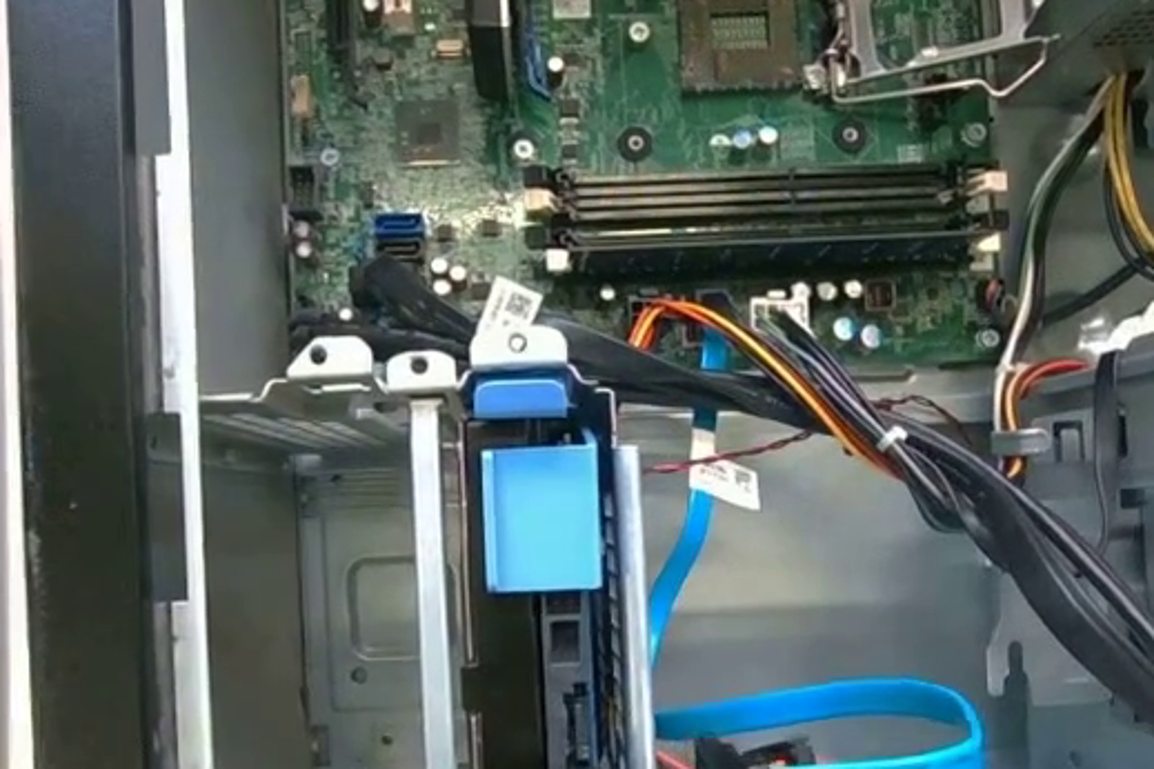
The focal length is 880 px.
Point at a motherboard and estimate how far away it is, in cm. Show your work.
Position in the image: (597, 121)
Opposite edges: (287, 153), (992, 153)
Size in pixels = 992 − 287 = 705 px
Real size ≈ 24.5 cm
Depth = focal length × real size / size in pixels = 880 × 24.5 / 705 = 30.6 cm
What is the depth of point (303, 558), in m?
0.320
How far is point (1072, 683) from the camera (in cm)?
26.1
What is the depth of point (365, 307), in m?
0.277
